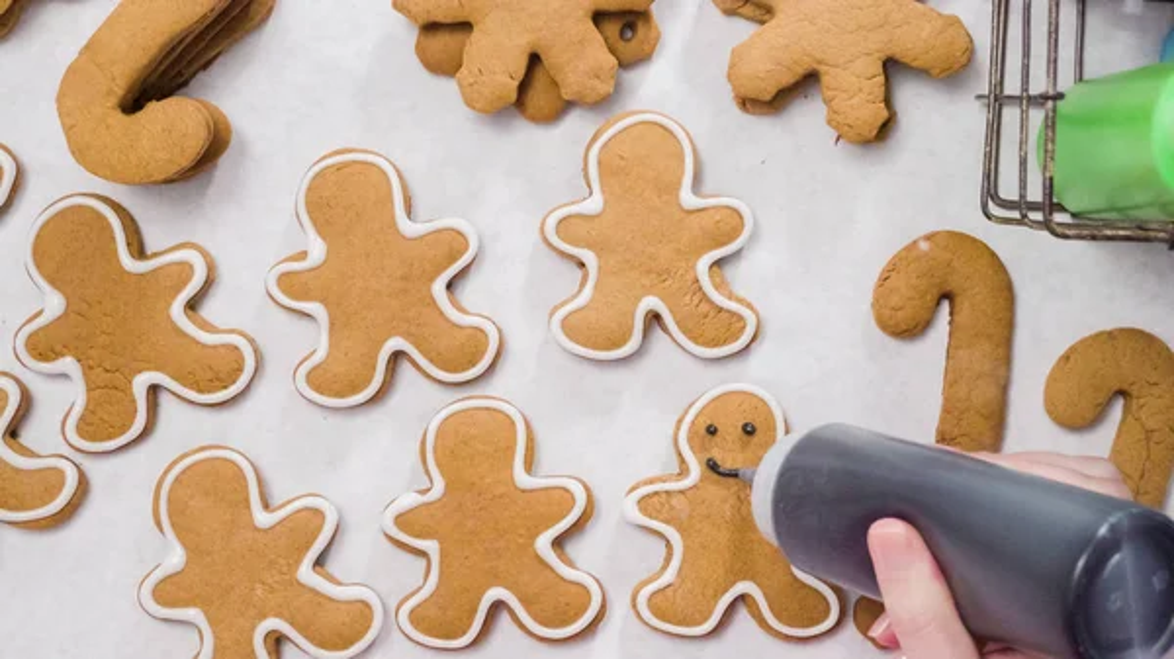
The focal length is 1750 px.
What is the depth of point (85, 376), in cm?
60.2
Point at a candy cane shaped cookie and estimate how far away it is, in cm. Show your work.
Location: (967, 329)
Endpoints: (928, 235), (993, 450)
Span in the image = sqrt((993 - 928)^2 + (450 - 235)^2) = 225 px
Real span ≈ 7.4 cm
Depth = focal length * real span / span in the image = 1750 * 7.4 / 225 = 57.6 cm
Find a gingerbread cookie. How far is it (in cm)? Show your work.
Location: (122, 323)
Endpoints: (47, 210), (198, 403)
Span in the image = sqrt((198 - 47)^2 + (403 - 210)^2) = 245 px
Real span ≈ 8.4 cm
Depth = focal length * real span / span in the image = 1750 * 8.4 / 245 = 60.0 cm
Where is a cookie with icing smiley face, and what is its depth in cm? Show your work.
Location: (722, 528)
Endpoints: (703, 395), (764, 630)
Span in the image = sqrt((764 - 703)^2 + (630 - 395)^2) = 243 px
Real span ≈ 8.1 cm
Depth = focal length * real span / span in the image = 1750 * 8.1 / 243 = 58.3 cm
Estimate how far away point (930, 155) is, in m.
0.59
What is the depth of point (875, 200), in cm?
59.3
